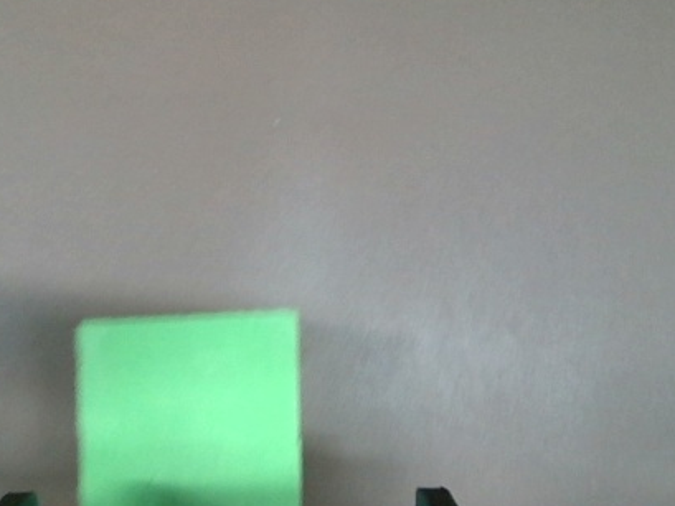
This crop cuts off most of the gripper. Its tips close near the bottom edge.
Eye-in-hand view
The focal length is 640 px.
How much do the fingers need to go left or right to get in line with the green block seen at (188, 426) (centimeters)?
For the green block seen at (188, 426): 1.1 cm to the left.

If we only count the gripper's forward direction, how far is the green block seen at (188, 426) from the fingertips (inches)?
Estimated 0.4 in.

